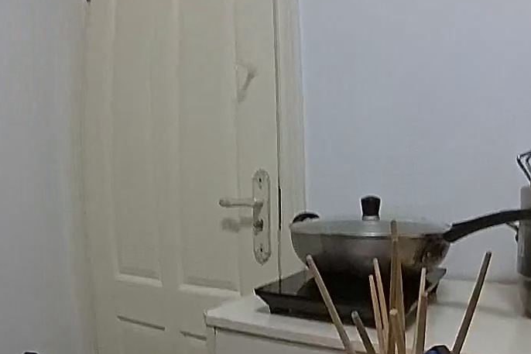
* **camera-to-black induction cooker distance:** 796 mm.
